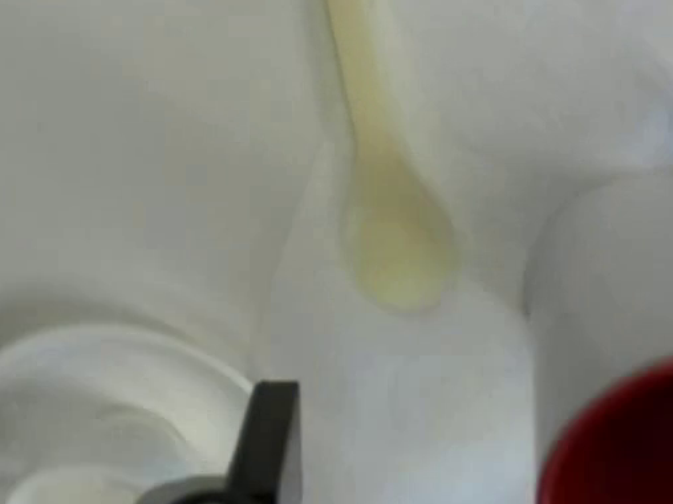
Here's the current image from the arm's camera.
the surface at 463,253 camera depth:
31 cm
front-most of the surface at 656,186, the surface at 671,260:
the surface at 671,260
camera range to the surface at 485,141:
30 cm
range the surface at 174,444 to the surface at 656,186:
18 cm
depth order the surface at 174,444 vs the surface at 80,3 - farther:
the surface at 174,444
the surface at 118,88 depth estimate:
30 cm
